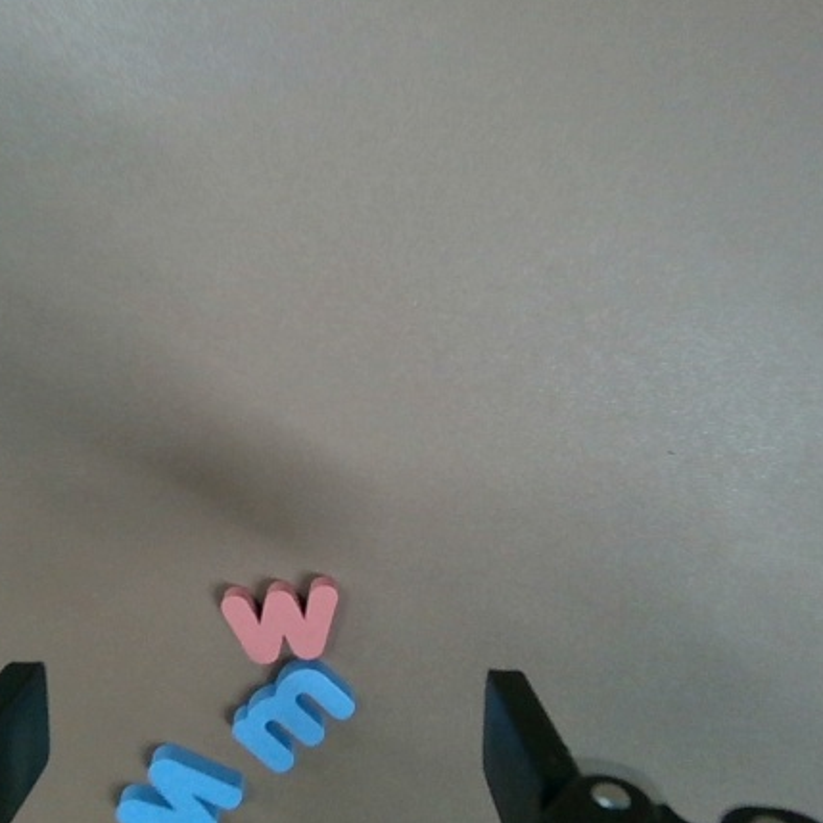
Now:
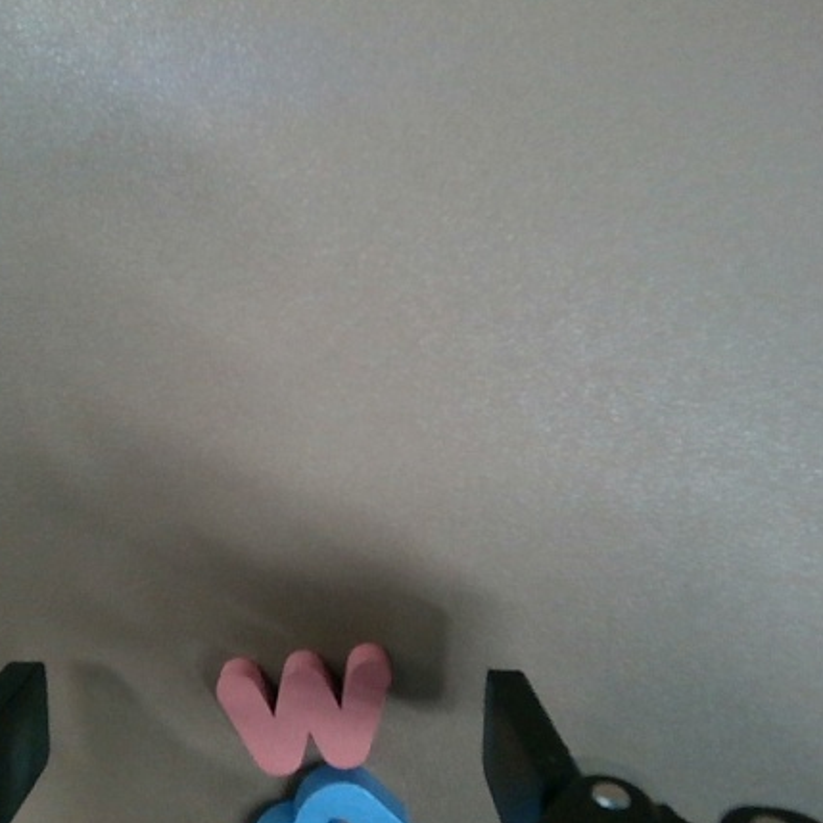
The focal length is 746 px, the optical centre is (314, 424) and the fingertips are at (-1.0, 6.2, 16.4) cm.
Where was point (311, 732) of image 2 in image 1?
[285, 635]
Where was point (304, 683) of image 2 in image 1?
[280, 603]
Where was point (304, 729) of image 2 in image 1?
[280, 634]
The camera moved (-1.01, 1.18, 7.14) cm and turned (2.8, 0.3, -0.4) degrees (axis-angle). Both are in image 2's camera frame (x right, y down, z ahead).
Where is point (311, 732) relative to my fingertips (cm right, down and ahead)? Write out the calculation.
Same point in image 1: (285, 635)
Lens distortion: small
Corrected for the turn = (285, 635) rotated by (-2.8, -0.3, 0.4) degrees = (279, 675)
Parallax in y = 675 - 732 = -57 px
Pixels from centre = 675 - 424 = 251 px
Depth = (focal length × move down - pixels from centre × move ahead) / parallax = (746 × 1.18 - 251 × 7.14) / (-57) = (880.28 - 1792.14) / (-57) = -911.86 / (-57) = 16.0 cm
Right of the camera = (x - centre x) × depth / focal length = (311 - 314) × 16.0 / 746 = -0.1 cm
Down from the camera = (y - centre y) × depth / focal length = (732 - 424) × 16.0 / 746 = 6.6 cm
From the fingertips = (right, down, depth) - fingertips = (-0.1, 6.6, 16.0) - (-1.0, 6.2, 16.4) = (0.9, 0.4, -0.4) cm
Between the fingers? yes
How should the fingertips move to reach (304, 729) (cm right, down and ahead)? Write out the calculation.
Same point in image 1: (280, 634)
Lens distortion: small
Corrected for the turn = (280, 634) rotated by (-2.8, -0.3, 0.4) degrees = (274, 674)
Parallax in y = 674 - 729 = -55 px
Pixels from centre = 674 - 424 = 250 px
Depth = (focal length × move down - pixels from centre × move ahead) / parallax = (746 × 1.18 - 250 × 7.14) / (-55) = (880.28 - 1785) / (-55) = -904.72 / (-55) = 16.4 cm
Right of the camera = (x - centre x) × depth / focal length = (304 - 314) × 16.4 / 746 = -0.2 cm
Down from the camera = (y - centre y) × depth / focal length = (729 - 424) × 16.4 / 746 = 6.7 cm
From the fingertips = (right, down, depth) - fingertips = (-0.2, 6.7, 16.4) - (-1.0, 6.2, 16.4) = (0.8, 0.5, 0.0) cm
Between the fingers? yes
